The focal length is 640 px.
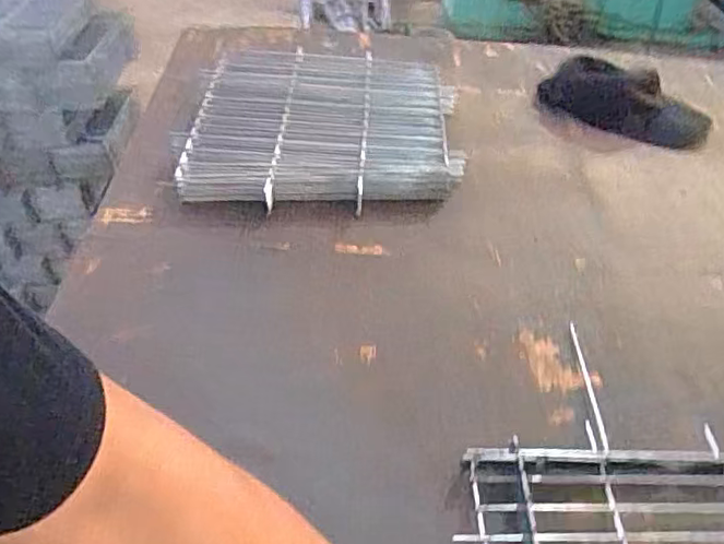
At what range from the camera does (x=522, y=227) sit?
0.811 meters

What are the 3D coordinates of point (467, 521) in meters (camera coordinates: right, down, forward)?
(0.088, 0.207, 0.528)

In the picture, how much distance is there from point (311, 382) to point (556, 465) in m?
0.248

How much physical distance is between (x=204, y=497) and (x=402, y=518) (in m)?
0.273

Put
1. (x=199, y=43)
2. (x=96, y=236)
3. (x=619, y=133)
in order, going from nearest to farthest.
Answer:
(x=96, y=236) < (x=619, y=133) < (x=199, y=43)

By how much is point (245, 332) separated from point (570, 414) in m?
0.347

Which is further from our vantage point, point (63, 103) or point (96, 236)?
point (63, 103)

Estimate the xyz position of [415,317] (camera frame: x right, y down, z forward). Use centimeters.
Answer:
(6.0, 5.1, 71.0)

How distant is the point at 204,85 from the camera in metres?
0.980

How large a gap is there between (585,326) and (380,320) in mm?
231

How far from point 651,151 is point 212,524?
891 mm

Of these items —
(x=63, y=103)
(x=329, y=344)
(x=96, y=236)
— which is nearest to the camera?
(x=329, y=344)

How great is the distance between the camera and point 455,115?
100.5 centimetres

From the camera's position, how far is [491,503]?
53.7 centimetres

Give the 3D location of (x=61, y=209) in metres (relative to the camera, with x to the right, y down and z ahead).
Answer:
(-0.692, -0.145, 1.466)

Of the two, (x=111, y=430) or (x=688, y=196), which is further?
(x=688, y=196)

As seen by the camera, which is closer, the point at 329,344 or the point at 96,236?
the point at 329,344

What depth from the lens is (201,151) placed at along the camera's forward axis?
2.760 ft

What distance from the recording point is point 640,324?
72.3cm

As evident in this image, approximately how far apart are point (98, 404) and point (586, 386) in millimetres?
514

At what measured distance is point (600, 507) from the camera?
0.542 meters

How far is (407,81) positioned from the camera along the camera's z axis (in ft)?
3.292

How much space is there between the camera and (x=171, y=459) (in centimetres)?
30.0
